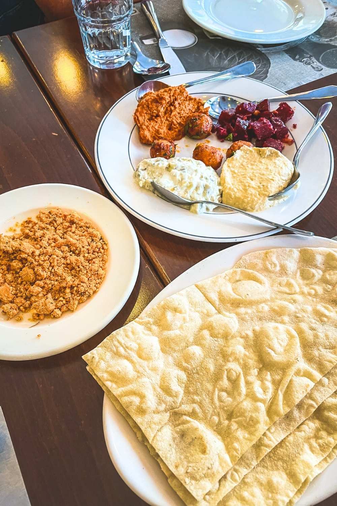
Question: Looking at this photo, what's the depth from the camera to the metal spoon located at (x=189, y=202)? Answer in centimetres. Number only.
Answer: 56

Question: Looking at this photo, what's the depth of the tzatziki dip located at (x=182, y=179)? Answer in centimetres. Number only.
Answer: 57

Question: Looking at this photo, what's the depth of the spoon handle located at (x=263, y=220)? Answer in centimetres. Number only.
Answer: 54

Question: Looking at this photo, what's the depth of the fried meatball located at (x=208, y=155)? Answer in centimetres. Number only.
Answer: 60

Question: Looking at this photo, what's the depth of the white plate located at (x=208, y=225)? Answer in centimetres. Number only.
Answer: 55

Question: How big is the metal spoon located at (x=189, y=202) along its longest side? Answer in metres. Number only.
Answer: 0.17

